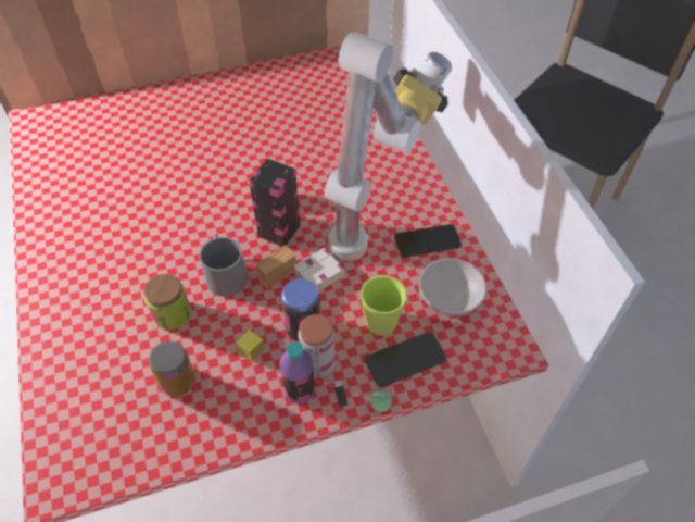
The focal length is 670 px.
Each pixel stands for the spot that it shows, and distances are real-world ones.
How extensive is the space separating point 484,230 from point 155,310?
2.766ft

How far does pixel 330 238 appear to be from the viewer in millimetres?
1484

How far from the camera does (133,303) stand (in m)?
1.421

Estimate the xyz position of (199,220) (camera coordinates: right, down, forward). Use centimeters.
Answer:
(-34.7, -9.5, 156.1)

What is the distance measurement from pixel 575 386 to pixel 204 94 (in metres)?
1.213

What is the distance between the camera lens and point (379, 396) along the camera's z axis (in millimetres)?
1251

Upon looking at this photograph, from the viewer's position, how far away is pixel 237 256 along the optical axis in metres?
1.444

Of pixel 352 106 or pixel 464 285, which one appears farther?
pixel 464 285

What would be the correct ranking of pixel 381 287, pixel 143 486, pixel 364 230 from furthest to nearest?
pixel 364 230 → pixel 381 287 → pixel 143 486

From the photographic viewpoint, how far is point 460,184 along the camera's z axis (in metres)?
1.779

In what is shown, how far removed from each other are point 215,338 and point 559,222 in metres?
0.736

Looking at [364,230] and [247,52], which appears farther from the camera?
[247,52]

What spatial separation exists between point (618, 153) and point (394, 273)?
113.0cm

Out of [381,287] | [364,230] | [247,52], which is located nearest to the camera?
[381,287]

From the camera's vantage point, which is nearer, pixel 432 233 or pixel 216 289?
pixel 216 289

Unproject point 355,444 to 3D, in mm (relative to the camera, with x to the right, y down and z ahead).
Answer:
(25, 568, 2070)

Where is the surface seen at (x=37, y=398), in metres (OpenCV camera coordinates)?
(-0.600, 0.266, 1.289)

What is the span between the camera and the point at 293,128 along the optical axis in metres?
1.751

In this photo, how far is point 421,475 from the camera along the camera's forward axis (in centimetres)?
201.2

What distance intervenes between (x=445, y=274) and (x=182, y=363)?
586 mm

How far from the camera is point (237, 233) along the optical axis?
1.538m

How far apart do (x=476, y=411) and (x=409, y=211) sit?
2.804ft

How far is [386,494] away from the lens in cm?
197.8
